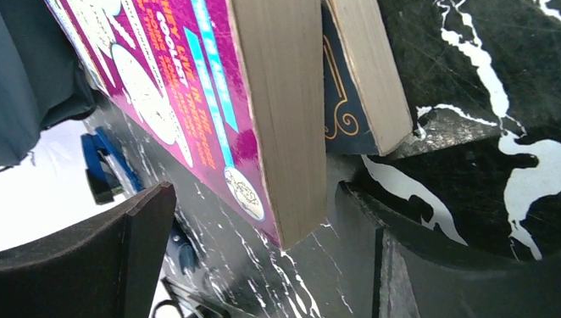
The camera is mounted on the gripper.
Could you figure out which of the surface at x=439, y=150 and the surface at x=424, y=292 is farther away? Format: JSON

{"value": "surface at x=439, y=150"}

Distance from the surface at x=357, y=190 to the surface at x=196, y=305 in cm? Roughly is fine. Format: JSON

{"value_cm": 53}

Estimate the camera's range to the surface at x=357, y=190. Give it in cm. Roughly is fine. Format: JSON

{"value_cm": 13}

What is the depth value of the surface at x=196, y=305 in cm? Roughly is fine. Format: JSON

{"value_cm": 58}

Depth of the surface at x=321, y=103 from the viewer in cm? Roughly is fine. Format: JSON

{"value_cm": 11}

